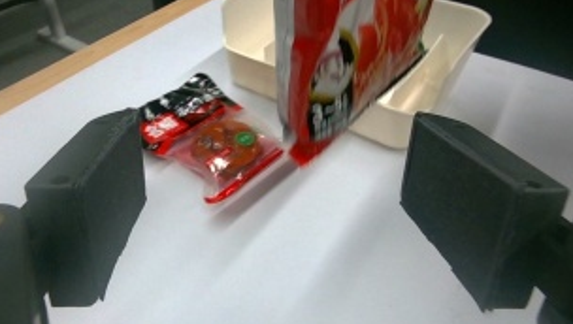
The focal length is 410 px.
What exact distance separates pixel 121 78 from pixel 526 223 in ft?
1.52

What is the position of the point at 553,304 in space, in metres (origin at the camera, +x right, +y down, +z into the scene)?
(0.047, 0.025, 0.077)

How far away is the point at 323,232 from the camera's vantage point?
32.5cm

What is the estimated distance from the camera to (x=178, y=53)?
505mm

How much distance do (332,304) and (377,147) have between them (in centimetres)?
16.8

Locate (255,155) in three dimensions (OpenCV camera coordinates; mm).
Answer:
(-28, -6, 358)

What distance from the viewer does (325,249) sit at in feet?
1.03

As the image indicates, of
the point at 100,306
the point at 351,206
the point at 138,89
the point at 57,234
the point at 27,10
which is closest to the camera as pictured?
the point at 57,234

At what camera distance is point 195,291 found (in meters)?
0.28

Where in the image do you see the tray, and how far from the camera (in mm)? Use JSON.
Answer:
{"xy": [453, 36], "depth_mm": 422}

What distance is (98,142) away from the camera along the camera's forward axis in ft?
0.27

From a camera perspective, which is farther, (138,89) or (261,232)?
(138,89)

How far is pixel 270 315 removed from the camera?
0.28 m

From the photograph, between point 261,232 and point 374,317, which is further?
point 261,232

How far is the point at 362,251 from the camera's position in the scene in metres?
0.32

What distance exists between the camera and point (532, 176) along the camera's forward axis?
8.0 cm

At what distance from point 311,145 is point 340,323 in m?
0.12

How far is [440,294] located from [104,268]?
267 mm
